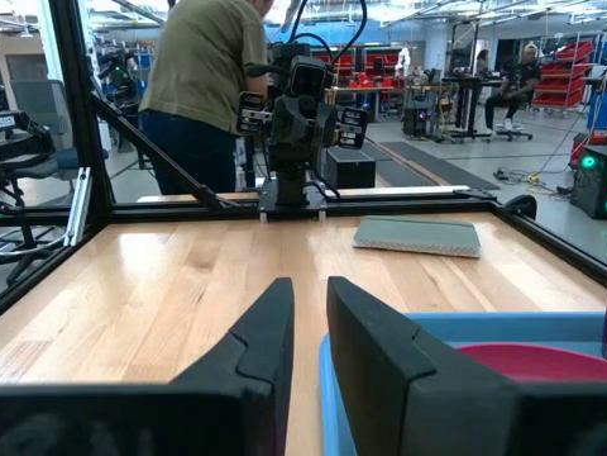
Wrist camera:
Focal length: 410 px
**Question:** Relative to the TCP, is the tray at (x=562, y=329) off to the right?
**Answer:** yes

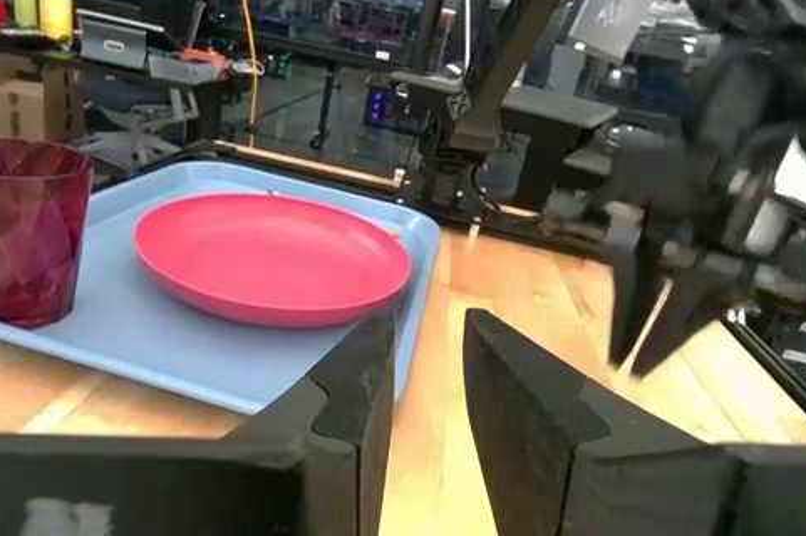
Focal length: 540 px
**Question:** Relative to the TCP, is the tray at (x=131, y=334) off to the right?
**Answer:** no

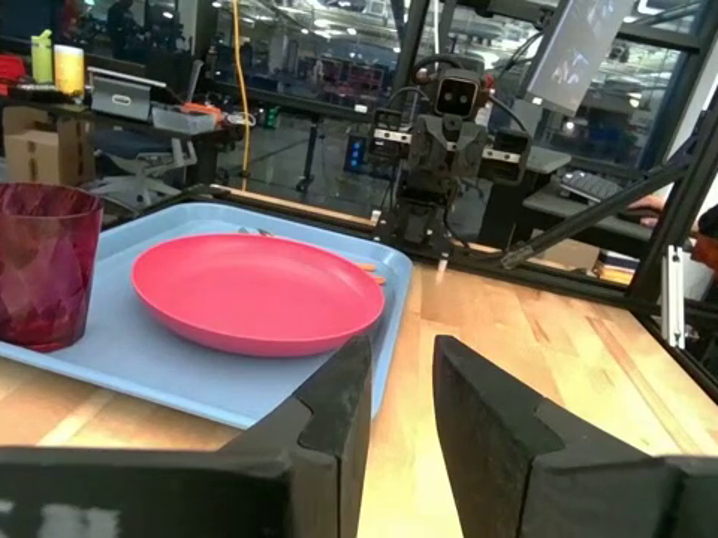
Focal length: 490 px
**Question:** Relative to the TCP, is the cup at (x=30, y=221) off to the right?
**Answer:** no

